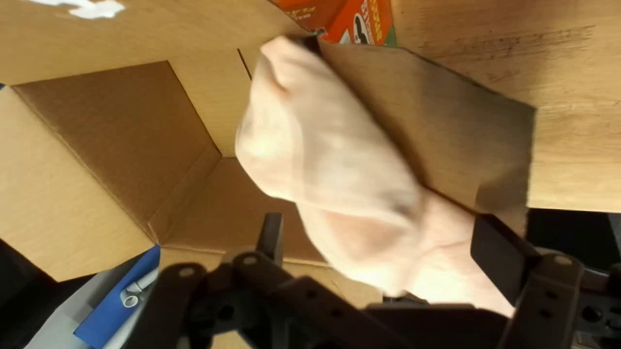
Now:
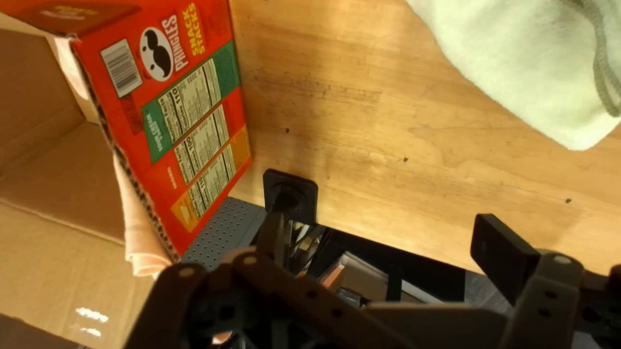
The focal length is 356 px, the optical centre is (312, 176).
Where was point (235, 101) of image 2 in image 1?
hidden
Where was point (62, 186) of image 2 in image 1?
[233, 222]
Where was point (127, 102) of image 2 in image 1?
hidden
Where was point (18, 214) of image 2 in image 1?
[204, 257]
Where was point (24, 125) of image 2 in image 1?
[181, 172]
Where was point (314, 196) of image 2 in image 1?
hidden
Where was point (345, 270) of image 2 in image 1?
hidden
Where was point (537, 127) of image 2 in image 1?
out of view
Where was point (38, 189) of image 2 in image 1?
[212, 230]
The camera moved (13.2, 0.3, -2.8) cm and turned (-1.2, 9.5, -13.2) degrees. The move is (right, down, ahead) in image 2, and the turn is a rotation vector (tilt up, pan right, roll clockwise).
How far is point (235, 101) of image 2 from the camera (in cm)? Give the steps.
In image 1: hidden, so can't triangulate
Depth ≈ 39.3 cm
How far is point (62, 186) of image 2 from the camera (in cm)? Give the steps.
In image 1: (233, 222)
Lens distortion: small
Corrected for the turn = (233, 222) rotated by (1.2, -9.5, 13.2) degrees = (161, 190)
Disparity in x = 161 - 62 = 99 px
Pixels from centre = 161 - 312 = -151 px
Depth = (focal length * move right - pixels from centre * move ahead) / disparity = (356 * 13.2 - (-151) * (-2.8)) / 99 = (4699.2 - 422.8) / 99 = 4276.4 / 99 = 43.2 cm
